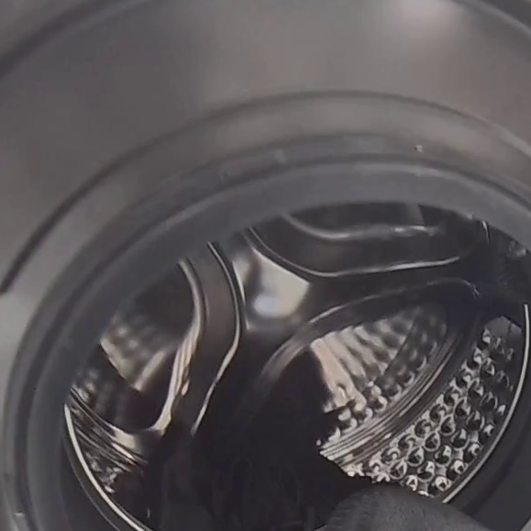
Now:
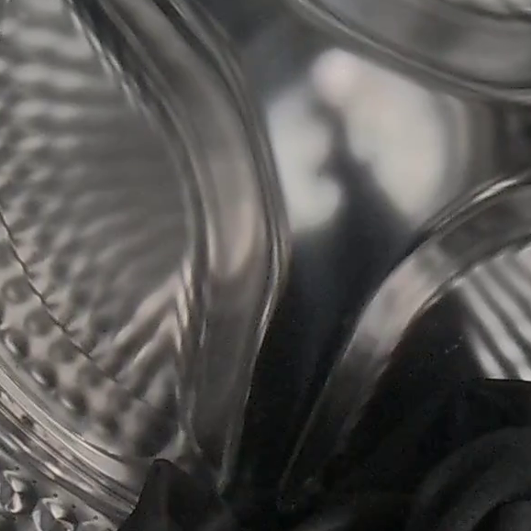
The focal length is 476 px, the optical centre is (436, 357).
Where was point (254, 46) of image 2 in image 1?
[237, 250]
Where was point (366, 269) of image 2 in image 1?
[274, 340]
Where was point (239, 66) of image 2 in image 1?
[230, 257]
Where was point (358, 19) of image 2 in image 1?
[279, 242]
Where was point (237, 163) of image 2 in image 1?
[225, 295]
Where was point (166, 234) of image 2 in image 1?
[188, 319]
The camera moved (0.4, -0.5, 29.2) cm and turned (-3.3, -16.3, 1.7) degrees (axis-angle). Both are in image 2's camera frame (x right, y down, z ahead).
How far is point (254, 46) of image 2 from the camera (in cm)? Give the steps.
In image 1: (237, 250)
Lens distortion: too large to triangulate
Estimated depth ≈ 14.9 cm
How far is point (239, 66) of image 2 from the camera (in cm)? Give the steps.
In image 1: (230, 257)
Lens distortion: too large to triangulate
Estimated depth ≈ 15.2 cm
